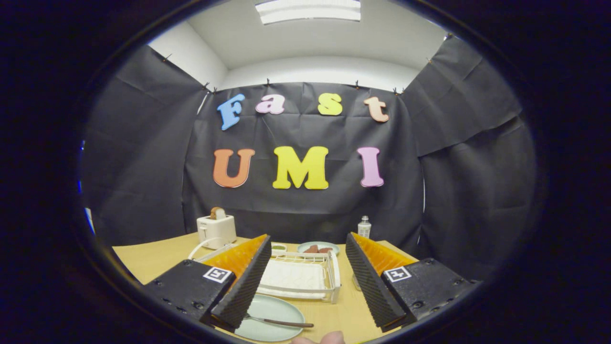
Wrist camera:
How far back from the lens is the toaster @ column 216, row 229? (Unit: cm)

about 55.0 centimeters

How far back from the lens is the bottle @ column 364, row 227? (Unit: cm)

about 60.0 centimeters

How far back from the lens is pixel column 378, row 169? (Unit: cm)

about 98.2 centimeters

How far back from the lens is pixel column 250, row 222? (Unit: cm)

about 90.1 centimeters

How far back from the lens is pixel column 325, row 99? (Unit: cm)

about 111.7 centimeters

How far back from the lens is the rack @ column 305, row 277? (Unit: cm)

about 38.1 centimeters

